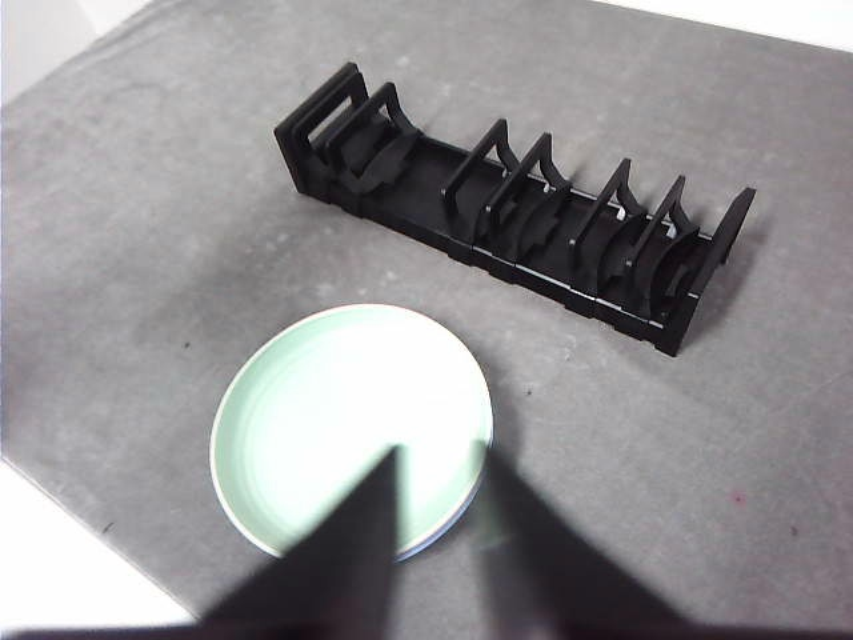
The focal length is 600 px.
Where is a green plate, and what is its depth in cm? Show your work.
Pixel: (356, 380)
Edge pixels: (214, 425), (491, 434)
Size in the image = √((491 − 214)² + (434 − 425)²) = 277 px
Physical size ≈ 20.2 cm
Depth = focal length × physical size ÷ size in the image = 600 × 20.2 ÷ 277 = 43.8 cm
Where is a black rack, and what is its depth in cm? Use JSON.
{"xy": [629, 267], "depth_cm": 43.6}
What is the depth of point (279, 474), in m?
0.44
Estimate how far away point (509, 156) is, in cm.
56.0
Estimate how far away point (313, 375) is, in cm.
48.6
